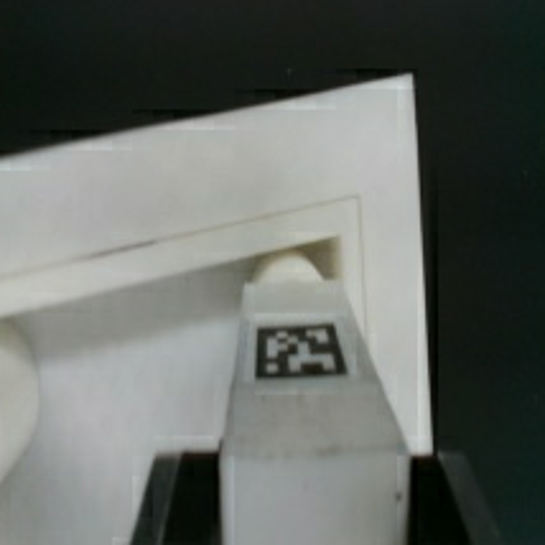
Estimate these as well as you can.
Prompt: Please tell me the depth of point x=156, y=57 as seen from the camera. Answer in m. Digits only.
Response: 0.157

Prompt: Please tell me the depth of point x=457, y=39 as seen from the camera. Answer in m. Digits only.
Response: 0.162

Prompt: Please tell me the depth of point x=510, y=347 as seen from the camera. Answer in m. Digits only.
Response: 0.173

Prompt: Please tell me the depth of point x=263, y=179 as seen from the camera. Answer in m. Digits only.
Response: 0.133

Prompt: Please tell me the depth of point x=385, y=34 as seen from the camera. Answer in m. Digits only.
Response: 0.161

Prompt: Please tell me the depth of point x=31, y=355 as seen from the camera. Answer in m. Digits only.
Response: 0.160

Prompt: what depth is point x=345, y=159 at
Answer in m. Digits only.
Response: 0.134

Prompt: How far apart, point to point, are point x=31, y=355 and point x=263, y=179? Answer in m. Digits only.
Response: 0.101

